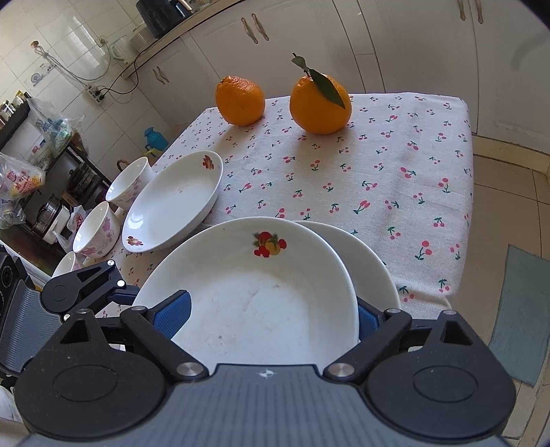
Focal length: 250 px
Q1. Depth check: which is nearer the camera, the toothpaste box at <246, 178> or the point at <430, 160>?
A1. Toothpaste box not visible.

Q2. Is an oval white dish in the frame?
A2. Yes.

Q3. At which pixel can you see the held plate, and how far away, in cm?
A3. <251, 285>, 18 cm

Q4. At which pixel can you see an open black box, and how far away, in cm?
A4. Open black box not visible.

